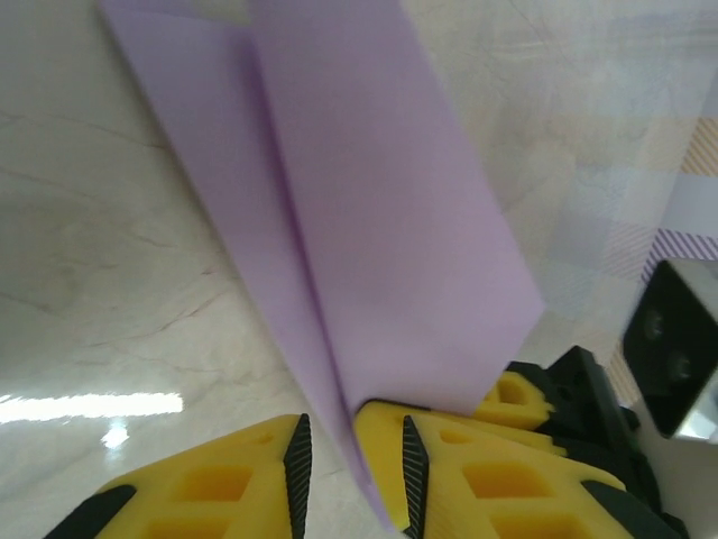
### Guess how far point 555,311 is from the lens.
About 36.7 cm.

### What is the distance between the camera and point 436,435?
About 7.9 cm.

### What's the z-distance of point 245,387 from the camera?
About 14.6 cm.

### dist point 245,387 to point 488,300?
About 8.3 cm.

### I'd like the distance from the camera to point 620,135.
About 36.8 cm.

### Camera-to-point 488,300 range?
About 11.8 cm.

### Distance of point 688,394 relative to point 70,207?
About 16.5 cm.

